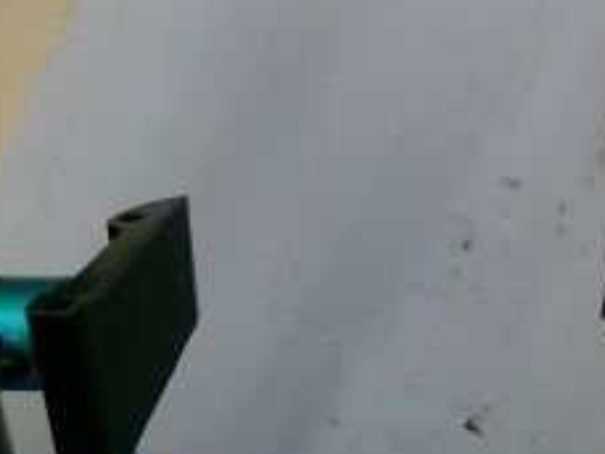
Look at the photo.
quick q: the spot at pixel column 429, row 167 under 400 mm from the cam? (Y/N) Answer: Y
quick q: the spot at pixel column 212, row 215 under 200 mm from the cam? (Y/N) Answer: N
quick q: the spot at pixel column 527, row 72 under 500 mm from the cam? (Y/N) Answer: Y
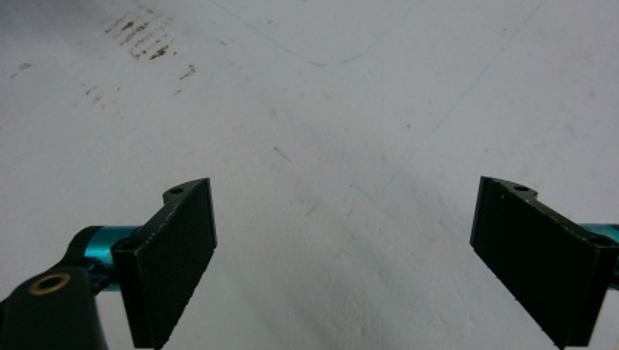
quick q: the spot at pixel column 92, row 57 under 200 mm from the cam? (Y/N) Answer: N
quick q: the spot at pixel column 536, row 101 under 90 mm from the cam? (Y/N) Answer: N
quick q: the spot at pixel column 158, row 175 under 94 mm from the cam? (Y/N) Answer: N
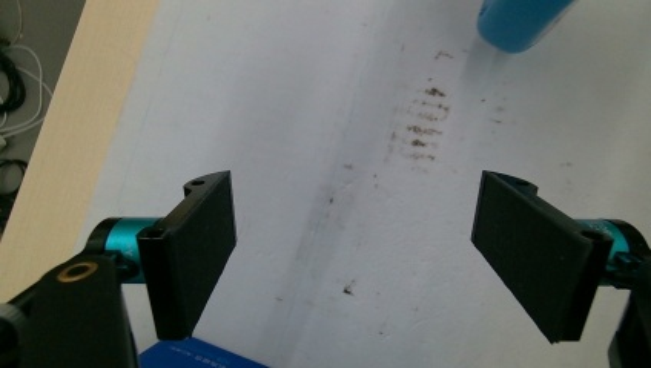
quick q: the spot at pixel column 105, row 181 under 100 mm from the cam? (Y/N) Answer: N
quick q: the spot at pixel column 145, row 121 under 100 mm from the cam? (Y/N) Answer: N
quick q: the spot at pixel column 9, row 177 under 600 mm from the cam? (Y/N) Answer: N
